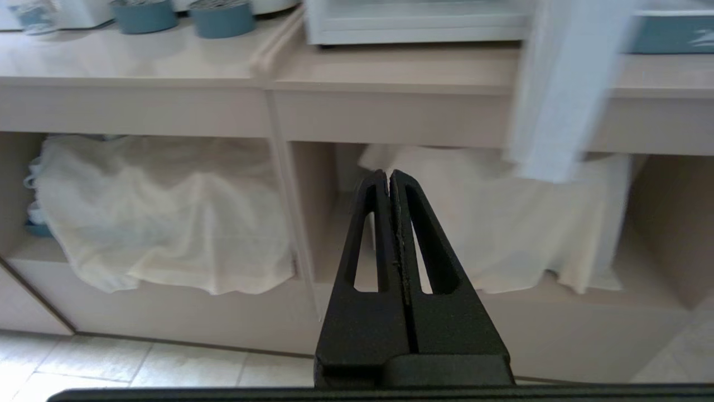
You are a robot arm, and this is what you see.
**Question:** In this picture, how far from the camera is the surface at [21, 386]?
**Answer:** 109 centimetres

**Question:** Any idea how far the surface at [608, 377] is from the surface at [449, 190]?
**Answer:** 73 centimetres

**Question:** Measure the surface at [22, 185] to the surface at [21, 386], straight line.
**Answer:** 62 centimetres

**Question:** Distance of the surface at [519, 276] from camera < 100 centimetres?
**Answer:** yes

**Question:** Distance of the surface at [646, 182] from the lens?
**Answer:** 92 centimetres

